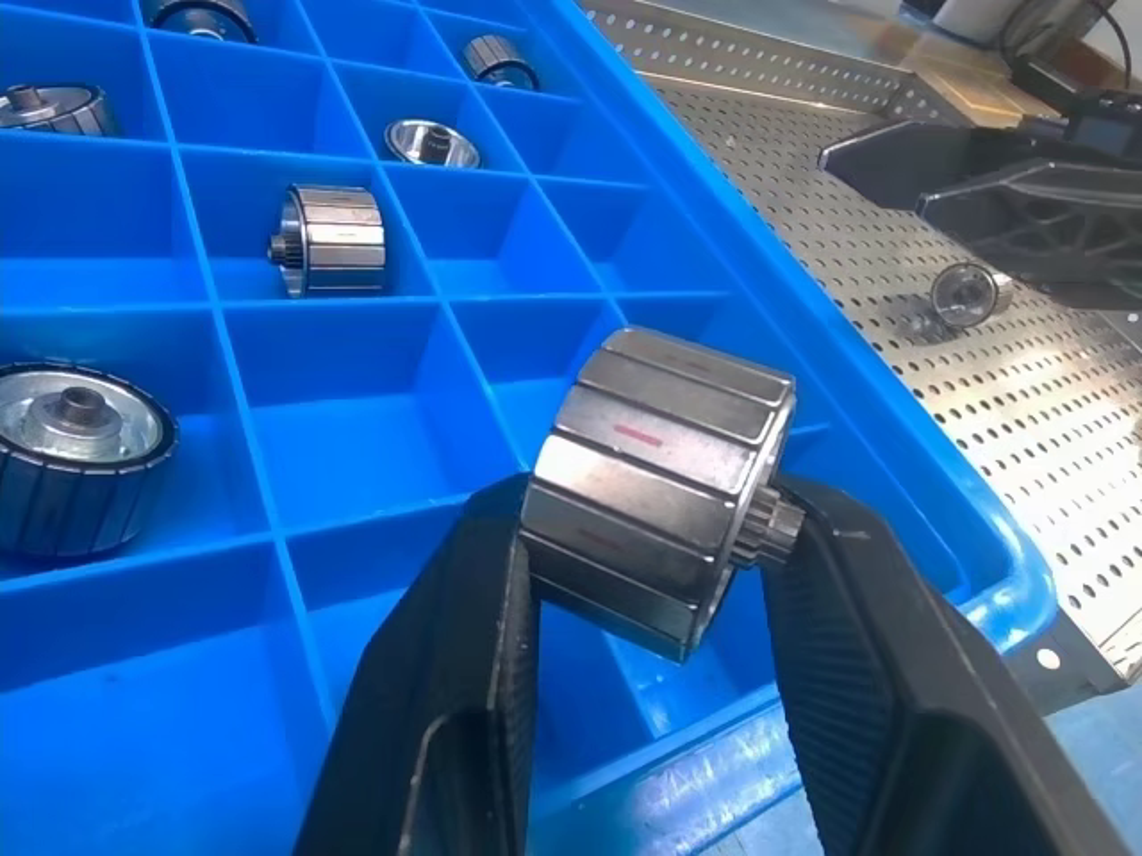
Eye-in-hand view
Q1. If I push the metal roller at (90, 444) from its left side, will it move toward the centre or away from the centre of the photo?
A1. toward the centre

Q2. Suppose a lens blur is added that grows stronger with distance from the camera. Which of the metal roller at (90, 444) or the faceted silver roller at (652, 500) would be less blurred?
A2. the faceted silver roller

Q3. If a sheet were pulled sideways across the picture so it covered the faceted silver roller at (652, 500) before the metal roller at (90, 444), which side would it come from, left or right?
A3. right

